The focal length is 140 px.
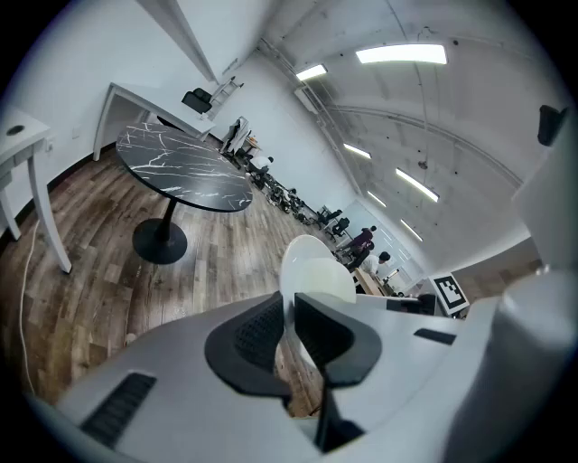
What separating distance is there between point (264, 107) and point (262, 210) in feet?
11.197

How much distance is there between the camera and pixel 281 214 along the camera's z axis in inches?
130.44

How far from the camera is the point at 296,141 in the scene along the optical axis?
14.398 feet

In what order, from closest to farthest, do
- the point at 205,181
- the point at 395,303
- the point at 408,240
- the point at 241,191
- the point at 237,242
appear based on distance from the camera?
the point at 395,303, the point at 205,181, the point at 241,191, the point at 237,242, the point at 408,240

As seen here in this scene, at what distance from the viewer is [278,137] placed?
13.484ft

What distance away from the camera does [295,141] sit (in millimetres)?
4377

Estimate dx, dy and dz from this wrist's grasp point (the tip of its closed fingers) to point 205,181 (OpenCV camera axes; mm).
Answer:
(-382, -274, 440)

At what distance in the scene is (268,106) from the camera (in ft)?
10.904

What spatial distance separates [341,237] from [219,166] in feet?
19.030

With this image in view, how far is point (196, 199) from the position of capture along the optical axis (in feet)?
1.422

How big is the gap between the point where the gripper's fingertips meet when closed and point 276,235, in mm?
2272

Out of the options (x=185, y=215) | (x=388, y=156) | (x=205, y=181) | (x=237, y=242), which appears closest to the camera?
(x=205, y=181)

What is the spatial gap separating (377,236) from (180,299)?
7.090 meters

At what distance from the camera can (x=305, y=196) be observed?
6.101 metres

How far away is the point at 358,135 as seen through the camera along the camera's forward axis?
3.999 m

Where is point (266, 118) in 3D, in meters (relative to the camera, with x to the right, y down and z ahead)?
(-0.647, -3.500, 3.557)

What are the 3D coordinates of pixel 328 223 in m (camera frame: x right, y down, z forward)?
(1.641, -0.238, 5.375)

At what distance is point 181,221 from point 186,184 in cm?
91.5

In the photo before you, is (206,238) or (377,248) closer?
(206,238)

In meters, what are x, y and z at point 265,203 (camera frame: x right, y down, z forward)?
(-0.505, -0.579, 3.009)

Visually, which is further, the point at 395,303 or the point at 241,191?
the point at 241,191

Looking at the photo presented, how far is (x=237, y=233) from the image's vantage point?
1622 millimetres

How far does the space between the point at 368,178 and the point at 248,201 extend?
7.120 m

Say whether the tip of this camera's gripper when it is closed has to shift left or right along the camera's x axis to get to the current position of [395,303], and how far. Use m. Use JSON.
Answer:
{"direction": "right", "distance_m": 0.135}

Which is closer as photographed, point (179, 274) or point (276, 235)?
point (179, 274)

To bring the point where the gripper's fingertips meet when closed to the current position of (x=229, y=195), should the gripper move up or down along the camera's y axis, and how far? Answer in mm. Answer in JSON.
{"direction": "up", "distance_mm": 219}

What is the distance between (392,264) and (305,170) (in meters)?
5.659
